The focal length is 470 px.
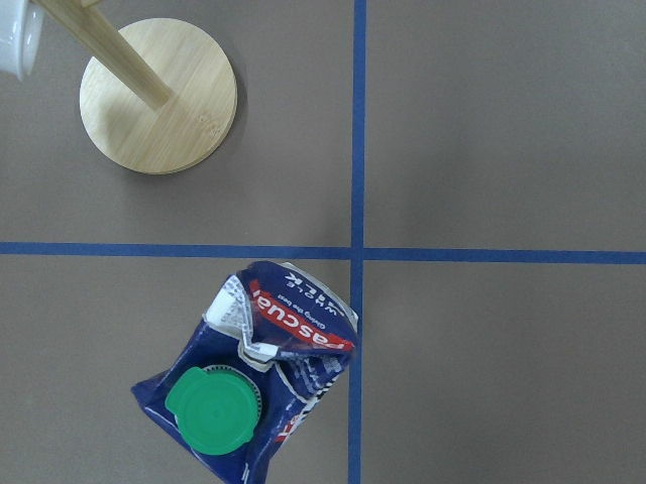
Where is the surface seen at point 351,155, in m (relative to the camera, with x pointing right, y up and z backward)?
(0.023, 0.071, -0.376)

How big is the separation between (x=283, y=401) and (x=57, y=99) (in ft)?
1.13

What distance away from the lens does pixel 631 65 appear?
0.37 meters

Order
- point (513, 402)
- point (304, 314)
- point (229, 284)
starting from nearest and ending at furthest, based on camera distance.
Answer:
point (229, 284), point (304, 314), point (513, 402)

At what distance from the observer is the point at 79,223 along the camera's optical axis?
37.9 cm

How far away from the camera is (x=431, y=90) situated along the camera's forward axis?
37.7cm

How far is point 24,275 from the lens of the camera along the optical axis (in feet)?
1.24

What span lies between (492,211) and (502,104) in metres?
0.09

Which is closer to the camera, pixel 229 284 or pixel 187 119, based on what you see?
pixel 229 284

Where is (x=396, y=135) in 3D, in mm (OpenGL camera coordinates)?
(58, 87, -376)

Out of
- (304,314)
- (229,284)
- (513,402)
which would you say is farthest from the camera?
(513,402)

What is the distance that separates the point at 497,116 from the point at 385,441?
10.64 inches

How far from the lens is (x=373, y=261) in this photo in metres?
0.37

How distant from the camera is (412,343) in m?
0.37

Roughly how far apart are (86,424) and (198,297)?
0.435 feet

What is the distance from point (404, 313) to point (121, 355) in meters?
0.23

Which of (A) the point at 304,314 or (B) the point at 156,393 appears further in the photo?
(A) the point at 304,314

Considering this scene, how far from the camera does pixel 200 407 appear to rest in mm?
176

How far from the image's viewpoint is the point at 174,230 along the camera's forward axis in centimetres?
37.6

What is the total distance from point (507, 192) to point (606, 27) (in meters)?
0.16

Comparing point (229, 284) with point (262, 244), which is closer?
point (229, 284)

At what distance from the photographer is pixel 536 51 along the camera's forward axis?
0.38 m

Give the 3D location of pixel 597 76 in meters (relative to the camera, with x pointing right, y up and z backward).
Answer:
(0.219, 0.135, -0.374)
